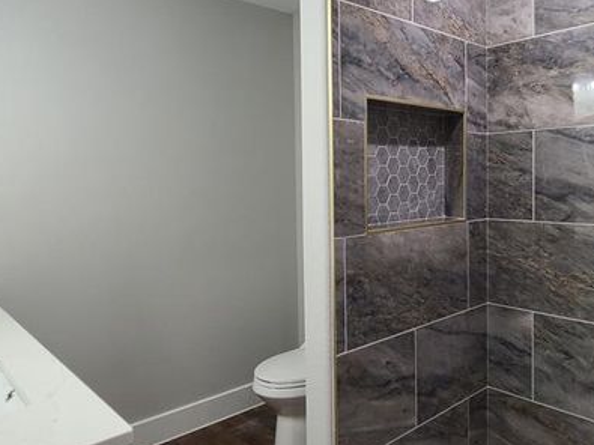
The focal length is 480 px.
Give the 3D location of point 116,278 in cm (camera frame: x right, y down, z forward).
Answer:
(-87, 27, 237)

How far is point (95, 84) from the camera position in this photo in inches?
88.2

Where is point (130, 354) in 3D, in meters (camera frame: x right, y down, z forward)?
(-0.82, 0.65, 2.43)

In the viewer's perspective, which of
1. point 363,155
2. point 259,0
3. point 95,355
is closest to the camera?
point 363,155

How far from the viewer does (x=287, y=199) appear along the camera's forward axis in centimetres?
304

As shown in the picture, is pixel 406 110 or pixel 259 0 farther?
pixel 259 0

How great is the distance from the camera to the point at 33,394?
3.63 feet

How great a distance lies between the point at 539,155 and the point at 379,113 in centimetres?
69

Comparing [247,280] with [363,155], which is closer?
[363,155]

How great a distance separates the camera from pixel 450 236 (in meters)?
1.92

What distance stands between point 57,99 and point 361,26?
1413mm

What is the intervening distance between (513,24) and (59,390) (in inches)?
80.1

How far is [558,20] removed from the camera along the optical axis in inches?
71.1

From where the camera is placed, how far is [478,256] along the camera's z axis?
81.2 inches

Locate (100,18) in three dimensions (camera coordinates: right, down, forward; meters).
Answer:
(-0.92, -0.96, 2.23)

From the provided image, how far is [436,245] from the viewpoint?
6.12 feet

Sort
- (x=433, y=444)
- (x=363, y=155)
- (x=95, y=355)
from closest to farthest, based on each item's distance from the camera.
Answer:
(x=363, y=155)
(x=433, y=444)
(x=95, y=355)

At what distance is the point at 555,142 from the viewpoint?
184 cm

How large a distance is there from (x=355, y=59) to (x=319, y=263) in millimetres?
668

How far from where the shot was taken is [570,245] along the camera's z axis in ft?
6.03

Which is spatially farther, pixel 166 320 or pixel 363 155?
pixel 166 320

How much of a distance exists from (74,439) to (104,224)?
1.54 meters

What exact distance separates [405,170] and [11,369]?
1.43m
